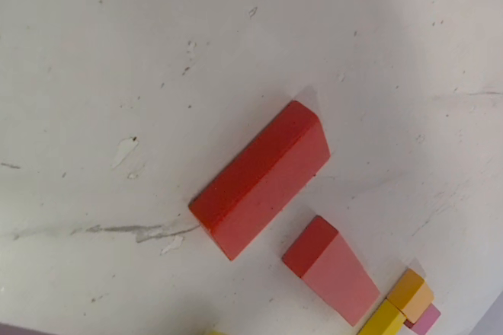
Operator: How far does the yellow block at [377, 330] lie from the point of view of this shot?
Robot: About 0.40 meters.
Operator: Estimate the camera's range to the red block at [286, 155].
Robot: About 0.20 meters.
Operator: The red block at [286, 155] length?
Robot: About 0.06 meters.
Operator: What's the straight distance from the yellow block at [377, 330] over to the red block at [286, 155]?
Robot: About 0.27 meters.
